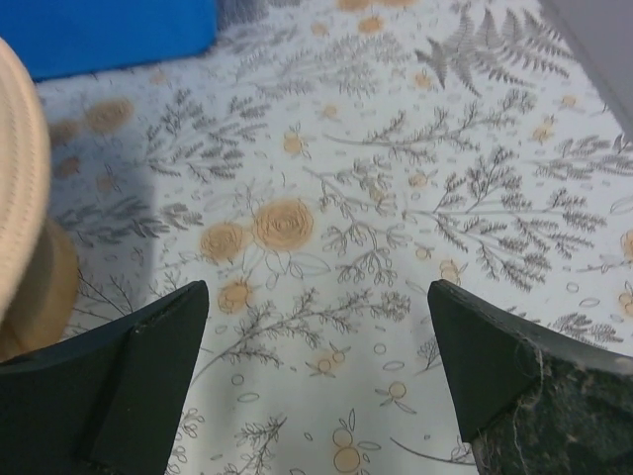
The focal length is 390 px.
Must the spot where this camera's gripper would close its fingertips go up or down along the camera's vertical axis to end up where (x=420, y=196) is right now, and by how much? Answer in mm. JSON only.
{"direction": "up", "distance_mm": 49}

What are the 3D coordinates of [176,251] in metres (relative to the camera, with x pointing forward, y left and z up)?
(0.249, 0.092, -0.006)

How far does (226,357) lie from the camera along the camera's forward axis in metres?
0.216

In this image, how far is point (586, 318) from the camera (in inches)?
8.41

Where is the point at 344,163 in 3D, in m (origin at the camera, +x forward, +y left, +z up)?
(0.272, -0.017, 0.055)

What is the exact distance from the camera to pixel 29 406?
0.204ft

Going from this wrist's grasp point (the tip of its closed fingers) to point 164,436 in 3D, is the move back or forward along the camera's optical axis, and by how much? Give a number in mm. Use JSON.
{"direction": "back", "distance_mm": 35}

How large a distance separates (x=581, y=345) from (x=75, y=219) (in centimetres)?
29.3

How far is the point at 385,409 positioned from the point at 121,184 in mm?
232

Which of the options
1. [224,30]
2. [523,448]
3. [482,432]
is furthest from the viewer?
[224,30]

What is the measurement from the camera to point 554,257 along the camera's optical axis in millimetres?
231

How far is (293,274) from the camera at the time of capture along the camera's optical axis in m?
0.236

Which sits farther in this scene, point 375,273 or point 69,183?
point 69,183

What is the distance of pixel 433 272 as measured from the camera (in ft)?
0.759

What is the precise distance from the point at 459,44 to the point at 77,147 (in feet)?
1.049

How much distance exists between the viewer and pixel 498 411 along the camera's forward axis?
97 millimetres

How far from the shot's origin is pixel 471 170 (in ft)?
0.863

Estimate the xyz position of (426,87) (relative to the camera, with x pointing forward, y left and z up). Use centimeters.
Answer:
(30.1, -8.4, 12.1)

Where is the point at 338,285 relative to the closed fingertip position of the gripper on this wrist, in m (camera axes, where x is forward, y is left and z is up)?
(0.082, -0.012, -0.007)

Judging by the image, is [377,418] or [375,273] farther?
[375,273]

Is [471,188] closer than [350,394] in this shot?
No

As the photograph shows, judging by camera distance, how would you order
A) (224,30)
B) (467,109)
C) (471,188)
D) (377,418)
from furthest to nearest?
(224,30)
(467,109)
(471,188)
(377,418)

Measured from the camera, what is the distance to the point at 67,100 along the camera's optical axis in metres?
0.322

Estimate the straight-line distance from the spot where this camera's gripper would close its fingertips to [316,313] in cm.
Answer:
7.9

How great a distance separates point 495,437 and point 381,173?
0.194 metres

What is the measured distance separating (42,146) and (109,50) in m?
0.199

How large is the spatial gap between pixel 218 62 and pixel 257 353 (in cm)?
25.0
